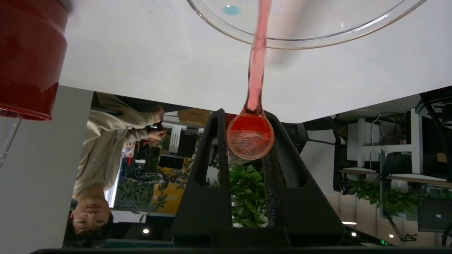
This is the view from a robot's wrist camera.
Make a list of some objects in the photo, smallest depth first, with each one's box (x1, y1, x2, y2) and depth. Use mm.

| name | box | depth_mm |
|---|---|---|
| red cylindrical container | [0, 0, 68, 120] | 151 |
| white desk | [60, 0, 452, 122] | 242 |
| black office chair | [415, 86, 452, 182] | 296 |
| black office chair | [91, 92, 123, 116] | 1088 |
| black office chair | [282, 117, 341, 153] | 2022 |
| black computer monitor | [418, 198, 452, 233] | 2390 |
| cardboard box | [179, 108, 211, 126] | 2495 |
| white desk | [347, 108, 423, 175] | 3031 |
| green potted plant | [118, 179, 168, 222] | 3529 |

